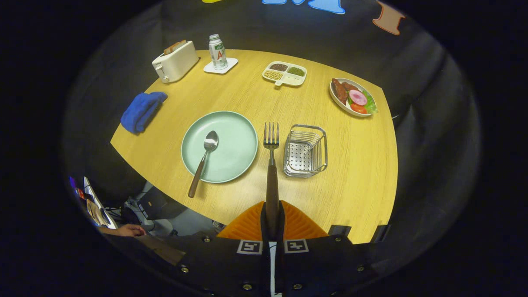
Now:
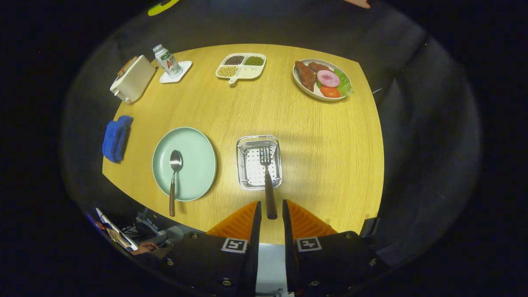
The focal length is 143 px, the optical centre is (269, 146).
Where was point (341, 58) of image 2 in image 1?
[368, 82]
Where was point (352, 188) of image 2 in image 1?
[371, 192]
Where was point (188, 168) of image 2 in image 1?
[222, 150]
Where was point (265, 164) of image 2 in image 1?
[302, 158]
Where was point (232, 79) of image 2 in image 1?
[278, 82]
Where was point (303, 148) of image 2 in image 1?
[334, 151]
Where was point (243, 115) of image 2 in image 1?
[285, 114]
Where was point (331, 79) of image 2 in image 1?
[360, 98]
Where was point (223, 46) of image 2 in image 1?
[267, 53]
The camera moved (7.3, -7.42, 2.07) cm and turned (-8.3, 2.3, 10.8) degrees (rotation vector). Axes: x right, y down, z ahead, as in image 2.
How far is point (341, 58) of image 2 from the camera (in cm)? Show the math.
Match in image 1: (368, 82)
Lens distortion: too large to triangulate
Estimated depth: about 43.1 cm
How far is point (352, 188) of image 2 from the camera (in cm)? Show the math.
Match in image 1: (371, 192)
Lens distortion: too large to triangulate
Estimated depth: about 30.4 cm
